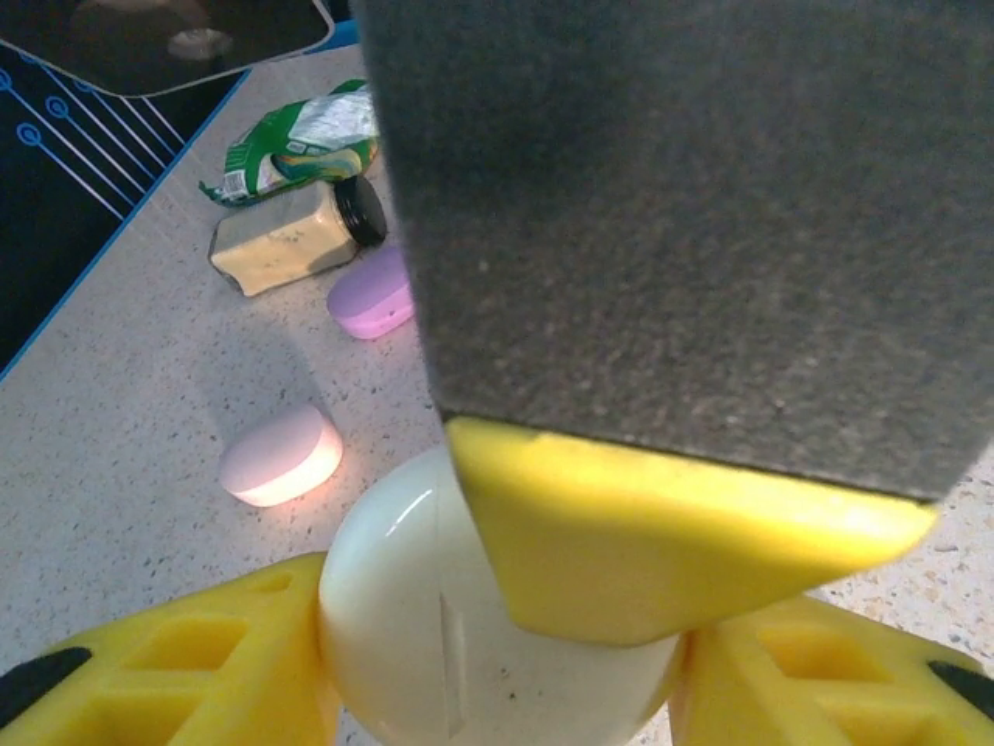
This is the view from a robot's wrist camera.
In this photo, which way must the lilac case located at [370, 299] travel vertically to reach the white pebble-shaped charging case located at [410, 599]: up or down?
down
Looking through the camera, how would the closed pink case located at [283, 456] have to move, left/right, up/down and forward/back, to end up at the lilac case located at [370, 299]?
right: 3.2 centimeters, then up: 7.9 centimeters, then forward: 4.2 centimeters
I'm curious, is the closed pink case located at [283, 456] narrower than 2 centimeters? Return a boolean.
false
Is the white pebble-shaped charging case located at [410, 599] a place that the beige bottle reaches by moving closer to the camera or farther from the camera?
closer
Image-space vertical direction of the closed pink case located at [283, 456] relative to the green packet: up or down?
down
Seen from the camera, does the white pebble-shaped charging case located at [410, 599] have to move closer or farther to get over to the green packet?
farther
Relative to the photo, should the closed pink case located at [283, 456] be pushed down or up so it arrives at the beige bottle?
up
